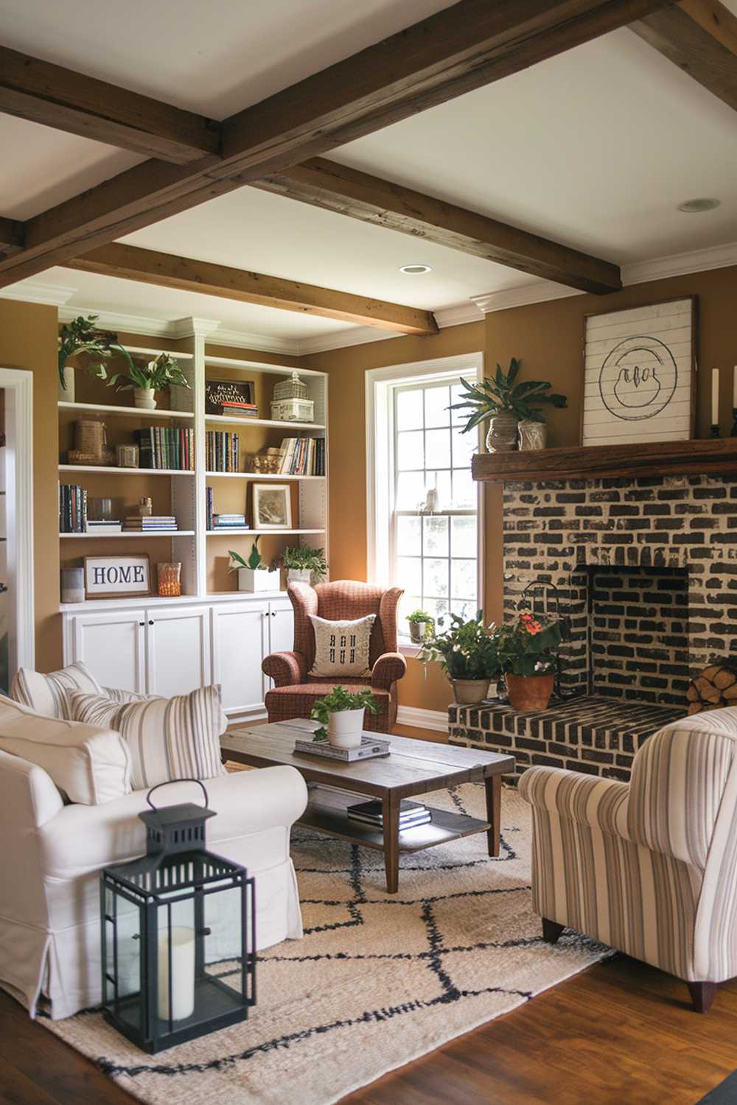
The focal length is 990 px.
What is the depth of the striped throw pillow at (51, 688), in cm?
331.2
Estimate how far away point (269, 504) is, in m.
7.383
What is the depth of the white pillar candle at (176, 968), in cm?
258.0
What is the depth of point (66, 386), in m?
6.035
